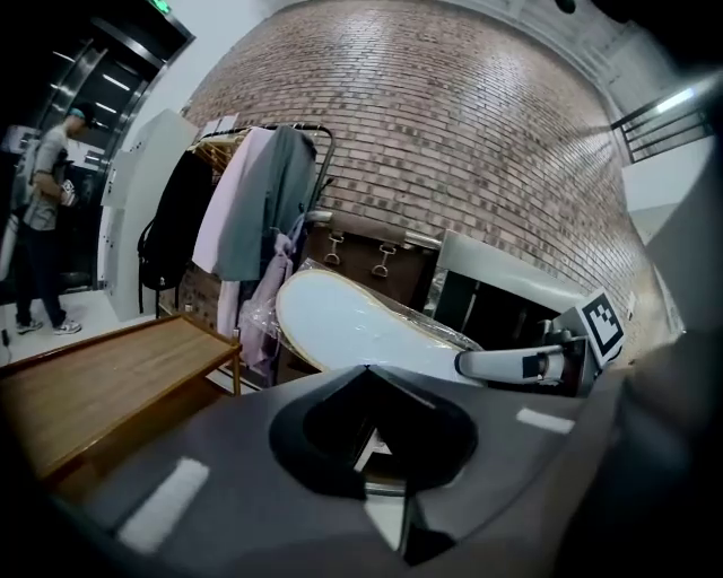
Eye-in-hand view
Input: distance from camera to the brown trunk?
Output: About 13.9 in
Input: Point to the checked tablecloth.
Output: Checked tablecloth not visible
